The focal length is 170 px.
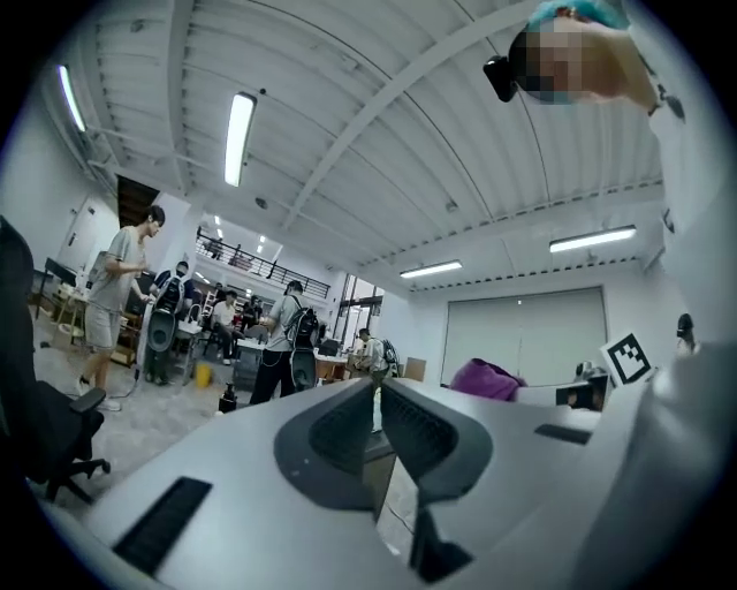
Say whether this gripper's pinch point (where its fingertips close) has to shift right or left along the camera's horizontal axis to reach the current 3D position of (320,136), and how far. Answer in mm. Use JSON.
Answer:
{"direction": "left", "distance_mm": 489}

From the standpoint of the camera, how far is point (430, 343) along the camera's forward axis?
4.18 m

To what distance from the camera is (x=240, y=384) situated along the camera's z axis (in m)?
2.07

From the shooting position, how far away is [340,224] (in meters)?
2.66

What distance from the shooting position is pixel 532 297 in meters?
2.89

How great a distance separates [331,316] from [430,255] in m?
3.70

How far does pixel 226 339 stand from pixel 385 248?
322.1 cm

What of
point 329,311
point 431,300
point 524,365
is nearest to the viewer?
point 524,365

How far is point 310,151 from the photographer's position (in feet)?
4.78

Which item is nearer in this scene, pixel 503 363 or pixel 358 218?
pixel 358 218

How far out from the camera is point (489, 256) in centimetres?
262.2

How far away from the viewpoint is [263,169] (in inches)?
66.70

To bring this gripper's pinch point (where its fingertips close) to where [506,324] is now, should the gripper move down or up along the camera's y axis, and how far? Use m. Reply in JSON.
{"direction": "down", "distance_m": 0.605}

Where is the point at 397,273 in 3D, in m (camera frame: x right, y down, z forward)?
(0.598, -0.453, 3.887)

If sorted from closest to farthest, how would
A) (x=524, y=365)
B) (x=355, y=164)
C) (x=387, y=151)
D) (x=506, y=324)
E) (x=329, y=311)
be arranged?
(x=387, y=151)
(x=355, y=164)
(x=524, y=365)
(x=506, y=324)
(x=329, y=311)

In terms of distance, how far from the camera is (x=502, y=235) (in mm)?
1869

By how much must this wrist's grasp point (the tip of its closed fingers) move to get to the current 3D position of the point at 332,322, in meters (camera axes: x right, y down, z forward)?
(-1.238, 0.840, 5.238)

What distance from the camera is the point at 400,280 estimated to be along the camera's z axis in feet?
14.35

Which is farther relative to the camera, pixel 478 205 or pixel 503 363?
pixel 503 363

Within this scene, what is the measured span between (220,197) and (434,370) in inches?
219.60

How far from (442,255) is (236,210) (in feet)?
11.76

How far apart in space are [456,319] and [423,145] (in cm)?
371.7

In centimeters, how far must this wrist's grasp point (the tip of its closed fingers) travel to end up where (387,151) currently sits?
190.2

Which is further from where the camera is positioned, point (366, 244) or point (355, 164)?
point (366, 244)

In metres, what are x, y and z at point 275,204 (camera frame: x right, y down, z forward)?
(-1.481, -1.384, 2.330)

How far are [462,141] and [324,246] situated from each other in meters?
2.86

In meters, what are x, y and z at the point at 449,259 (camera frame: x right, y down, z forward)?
(1.446, -0.626, 3.030)
